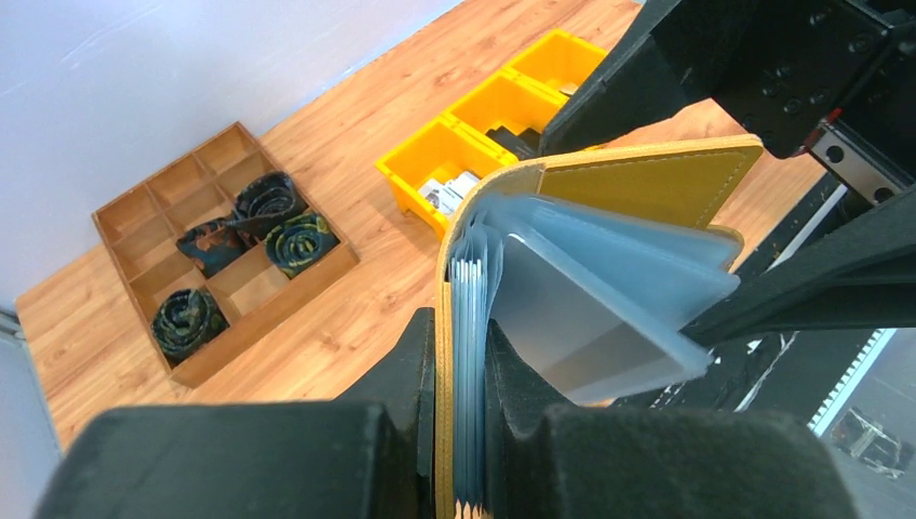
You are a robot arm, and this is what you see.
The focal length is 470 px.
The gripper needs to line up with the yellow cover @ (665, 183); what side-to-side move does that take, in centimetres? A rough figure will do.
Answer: 5cm to the right
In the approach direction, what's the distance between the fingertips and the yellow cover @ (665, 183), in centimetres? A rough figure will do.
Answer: 1cm
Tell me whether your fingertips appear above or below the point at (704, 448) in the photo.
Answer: above
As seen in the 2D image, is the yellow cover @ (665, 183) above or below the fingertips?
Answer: above
